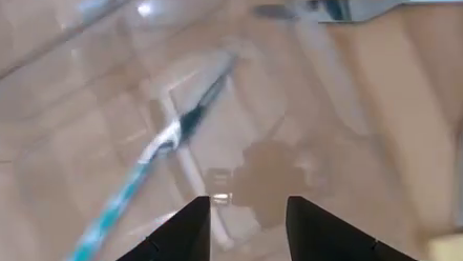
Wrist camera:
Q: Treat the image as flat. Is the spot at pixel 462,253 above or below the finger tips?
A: below
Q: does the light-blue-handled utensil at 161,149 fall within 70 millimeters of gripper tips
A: no
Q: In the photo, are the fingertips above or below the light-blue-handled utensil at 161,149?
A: below
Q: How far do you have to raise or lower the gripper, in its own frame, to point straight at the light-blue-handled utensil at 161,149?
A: down 27 millimeters
